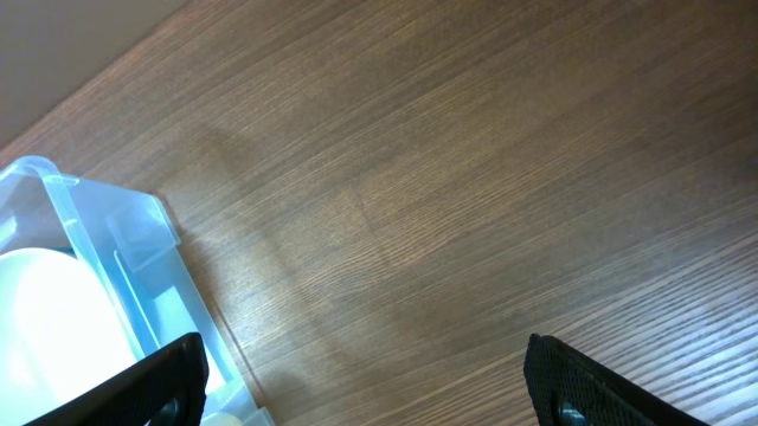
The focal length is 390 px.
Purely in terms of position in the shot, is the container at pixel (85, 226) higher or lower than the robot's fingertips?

higher

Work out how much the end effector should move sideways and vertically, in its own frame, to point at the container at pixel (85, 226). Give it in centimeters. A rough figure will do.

24 cm left, then 7 cm down

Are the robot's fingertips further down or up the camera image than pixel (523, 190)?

down

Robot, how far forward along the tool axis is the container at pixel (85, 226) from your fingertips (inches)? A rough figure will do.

8 in

